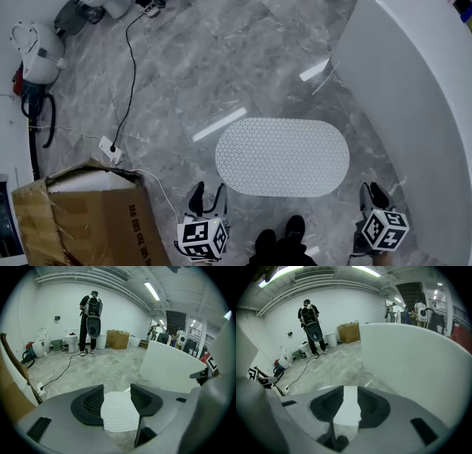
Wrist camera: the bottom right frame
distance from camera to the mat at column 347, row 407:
0.39 meters
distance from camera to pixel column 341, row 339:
2.20 meters
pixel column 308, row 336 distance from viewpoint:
1.08 meters
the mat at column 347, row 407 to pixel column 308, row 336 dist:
1.55 meters
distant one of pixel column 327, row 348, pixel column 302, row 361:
Pixel column 327, row 348
